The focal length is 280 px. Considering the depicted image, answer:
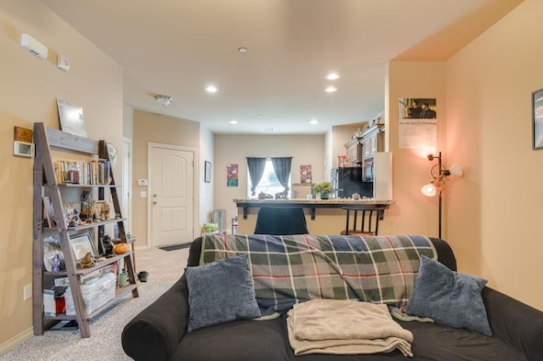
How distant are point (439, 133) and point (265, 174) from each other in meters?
4.84

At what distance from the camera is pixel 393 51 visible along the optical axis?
121 inches

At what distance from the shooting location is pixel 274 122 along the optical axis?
627cm

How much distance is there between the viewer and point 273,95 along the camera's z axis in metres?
4.47

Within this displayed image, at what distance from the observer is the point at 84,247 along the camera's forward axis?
2.64 metres

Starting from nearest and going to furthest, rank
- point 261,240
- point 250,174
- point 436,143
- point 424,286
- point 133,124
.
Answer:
point 424,286 < point 261,240 < point 436,143 < point 133,124 < point 250,174

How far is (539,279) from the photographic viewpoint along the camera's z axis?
6.86ft

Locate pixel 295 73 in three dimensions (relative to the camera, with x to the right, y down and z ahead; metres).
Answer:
(0.31, -1.37, 3.66)

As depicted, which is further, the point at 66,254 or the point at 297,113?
the point at 297,113

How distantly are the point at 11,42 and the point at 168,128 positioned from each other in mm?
3690

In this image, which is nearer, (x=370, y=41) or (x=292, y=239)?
(x=292, y=239)

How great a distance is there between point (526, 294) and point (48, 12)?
457cm

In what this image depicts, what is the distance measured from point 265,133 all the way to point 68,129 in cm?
520

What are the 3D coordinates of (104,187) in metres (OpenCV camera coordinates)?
(-1.77, 0.08, 3.06)

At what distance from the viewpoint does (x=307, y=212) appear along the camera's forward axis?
3488 millimetres

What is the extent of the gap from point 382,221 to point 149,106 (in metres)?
4.32

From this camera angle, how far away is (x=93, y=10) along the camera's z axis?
2446 mm

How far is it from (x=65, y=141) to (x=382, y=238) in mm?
2740

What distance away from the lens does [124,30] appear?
273 centimetres

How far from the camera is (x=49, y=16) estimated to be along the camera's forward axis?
2.49 meters

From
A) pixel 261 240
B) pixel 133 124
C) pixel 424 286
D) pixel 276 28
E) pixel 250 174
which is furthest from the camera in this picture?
pixel 250 174

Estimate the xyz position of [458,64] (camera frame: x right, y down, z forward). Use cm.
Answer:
(206, -127, 307)

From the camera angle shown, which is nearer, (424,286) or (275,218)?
(424,286)
